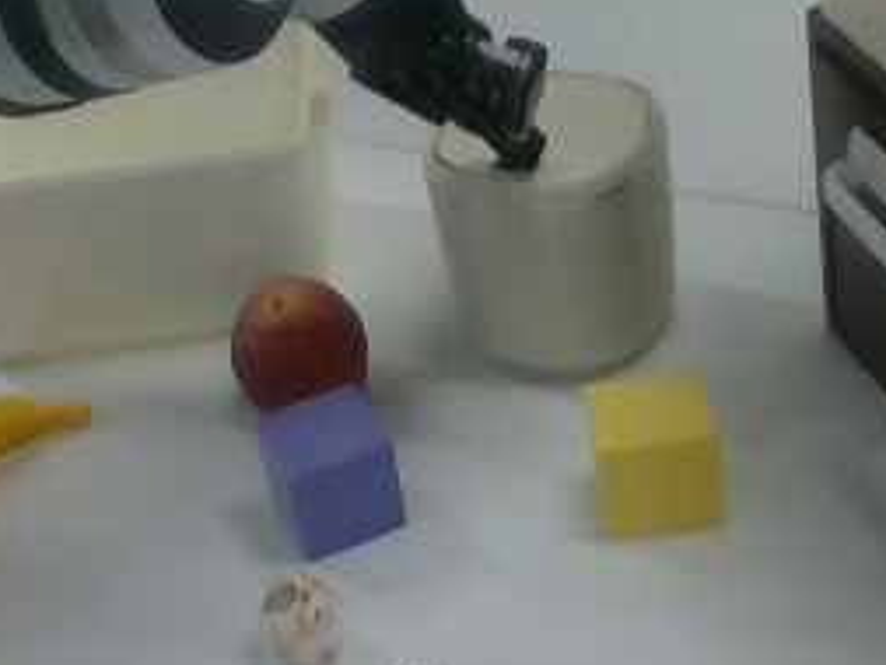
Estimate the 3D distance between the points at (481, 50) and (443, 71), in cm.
2.5
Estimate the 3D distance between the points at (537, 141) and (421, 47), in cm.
12.3
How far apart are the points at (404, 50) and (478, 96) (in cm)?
7.4
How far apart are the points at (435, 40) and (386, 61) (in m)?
0.027
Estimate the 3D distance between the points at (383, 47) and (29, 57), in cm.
18.9
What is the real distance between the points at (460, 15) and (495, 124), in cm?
8.1
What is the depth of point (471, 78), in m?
1.092
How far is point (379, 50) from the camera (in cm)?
105.2
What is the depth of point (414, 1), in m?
1.042
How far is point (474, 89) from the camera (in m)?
1.104
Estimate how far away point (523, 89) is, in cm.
107.4
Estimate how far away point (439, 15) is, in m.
1.055
